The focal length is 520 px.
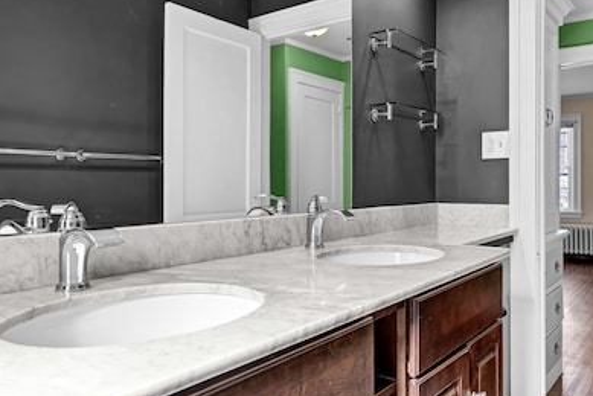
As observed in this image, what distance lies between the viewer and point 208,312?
1048mm

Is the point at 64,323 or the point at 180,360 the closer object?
the point at 180,360

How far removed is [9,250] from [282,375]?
1.89 ft

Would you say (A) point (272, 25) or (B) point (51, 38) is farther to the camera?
(A) point (272, 25)

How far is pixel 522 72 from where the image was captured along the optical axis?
217 cm

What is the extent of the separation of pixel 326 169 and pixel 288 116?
288 millimetres

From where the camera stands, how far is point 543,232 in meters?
2.21

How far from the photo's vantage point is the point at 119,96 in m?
1.17

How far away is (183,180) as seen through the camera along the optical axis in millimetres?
1319

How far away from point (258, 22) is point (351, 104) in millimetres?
579

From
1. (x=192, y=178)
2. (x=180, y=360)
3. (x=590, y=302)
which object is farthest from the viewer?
(x=590, y=302)

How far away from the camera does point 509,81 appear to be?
87.2 inches

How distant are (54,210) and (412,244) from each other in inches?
44.3

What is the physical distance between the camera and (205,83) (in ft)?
4.50

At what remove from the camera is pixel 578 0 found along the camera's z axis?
347 cm

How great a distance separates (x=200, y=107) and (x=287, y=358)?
0.80 m

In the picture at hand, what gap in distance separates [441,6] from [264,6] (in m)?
1.31

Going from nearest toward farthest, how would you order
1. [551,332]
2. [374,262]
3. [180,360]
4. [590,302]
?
[180,360], [374,262], [551,332], [590,302]

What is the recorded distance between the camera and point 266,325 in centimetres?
77

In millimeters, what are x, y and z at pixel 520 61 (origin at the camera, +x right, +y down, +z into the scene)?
(943, -575, 2174)

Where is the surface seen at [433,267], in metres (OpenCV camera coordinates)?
(0.33, 0.17, 1.26)

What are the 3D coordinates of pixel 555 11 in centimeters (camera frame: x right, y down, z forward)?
(137, -99, 272)

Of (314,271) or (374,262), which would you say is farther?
(374,262)
